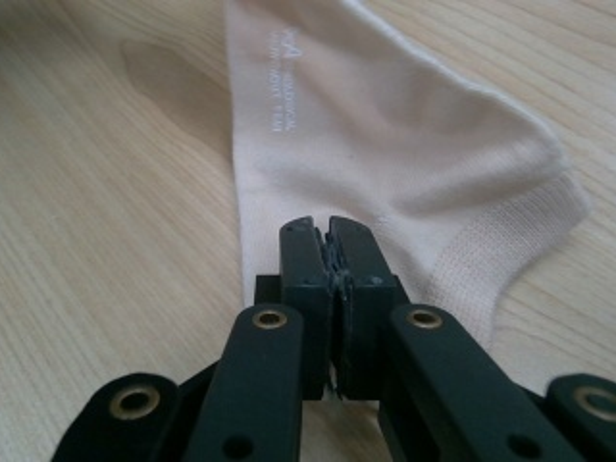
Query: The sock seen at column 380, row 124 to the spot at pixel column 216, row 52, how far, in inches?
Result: Roughly 3.2in.
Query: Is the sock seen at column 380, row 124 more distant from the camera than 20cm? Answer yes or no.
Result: No.
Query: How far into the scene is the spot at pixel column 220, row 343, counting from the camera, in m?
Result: Roughly 0.108m.
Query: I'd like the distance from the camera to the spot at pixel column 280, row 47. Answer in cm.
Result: Roughly 14.8cm.
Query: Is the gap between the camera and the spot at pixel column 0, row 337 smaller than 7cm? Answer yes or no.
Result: No.
